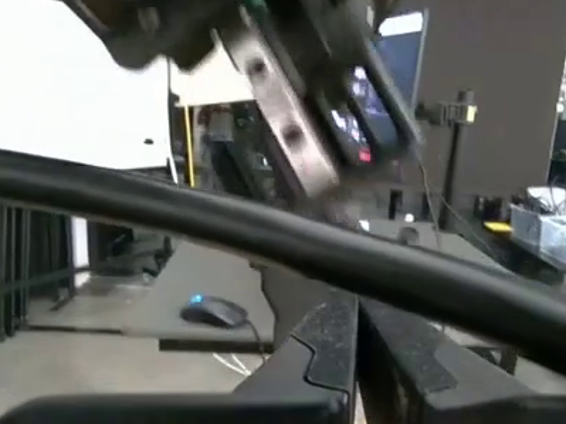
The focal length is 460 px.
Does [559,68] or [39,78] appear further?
[559,68]

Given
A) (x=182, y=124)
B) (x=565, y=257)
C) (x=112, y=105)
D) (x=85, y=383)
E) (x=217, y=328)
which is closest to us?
(x=217, y=328)

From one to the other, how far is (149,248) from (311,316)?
349.0 centimetres

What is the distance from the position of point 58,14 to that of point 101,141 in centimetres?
66.5

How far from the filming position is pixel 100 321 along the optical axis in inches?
107.60

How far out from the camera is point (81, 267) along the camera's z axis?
9.748 ft

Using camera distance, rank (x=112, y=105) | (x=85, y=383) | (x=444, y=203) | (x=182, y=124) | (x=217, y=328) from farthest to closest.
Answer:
(x=182, y=124)
(x=112, y=105)
(x=85, y=383)
(x=444, y=203)
(x=217, y=328)

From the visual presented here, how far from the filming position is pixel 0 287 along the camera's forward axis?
2424 mm

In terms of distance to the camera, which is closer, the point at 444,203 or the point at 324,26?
the point at 324,26

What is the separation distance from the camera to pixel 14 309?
2529mm

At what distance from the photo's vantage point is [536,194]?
7.056ft

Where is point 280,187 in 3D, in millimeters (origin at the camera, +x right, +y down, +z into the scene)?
(-1, -7, 131)

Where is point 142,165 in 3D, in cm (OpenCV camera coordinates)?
(-86.7, -29.1, 290.6)

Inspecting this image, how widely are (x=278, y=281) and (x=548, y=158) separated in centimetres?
311.5

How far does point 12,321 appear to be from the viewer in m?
2.513

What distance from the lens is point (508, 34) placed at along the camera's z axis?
2.856 meters

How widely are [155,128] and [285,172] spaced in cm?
295.1

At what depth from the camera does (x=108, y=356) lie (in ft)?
7.735

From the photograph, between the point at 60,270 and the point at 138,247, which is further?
the point at 138,247

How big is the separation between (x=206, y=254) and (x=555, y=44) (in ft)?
9.332

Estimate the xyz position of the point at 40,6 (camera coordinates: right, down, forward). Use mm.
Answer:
(-1159, -985, 2262)

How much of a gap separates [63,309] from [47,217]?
580 mm

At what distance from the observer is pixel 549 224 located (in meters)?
1.946
